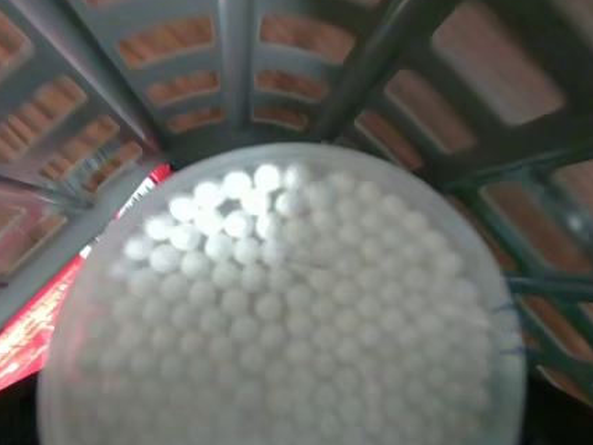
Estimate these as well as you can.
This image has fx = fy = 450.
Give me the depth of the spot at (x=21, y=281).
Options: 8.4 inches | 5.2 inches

5.2 inches

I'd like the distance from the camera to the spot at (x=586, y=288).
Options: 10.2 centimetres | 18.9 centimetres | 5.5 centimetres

10.2 centimetres

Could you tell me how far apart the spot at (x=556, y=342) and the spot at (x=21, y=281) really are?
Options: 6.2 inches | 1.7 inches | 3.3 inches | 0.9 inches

6.2 inches

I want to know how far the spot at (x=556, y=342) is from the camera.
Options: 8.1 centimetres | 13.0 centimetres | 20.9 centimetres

13.0 centimetres

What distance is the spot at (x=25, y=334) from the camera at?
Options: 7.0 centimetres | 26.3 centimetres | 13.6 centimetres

13.6 centimetres

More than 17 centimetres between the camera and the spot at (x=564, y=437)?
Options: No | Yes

No

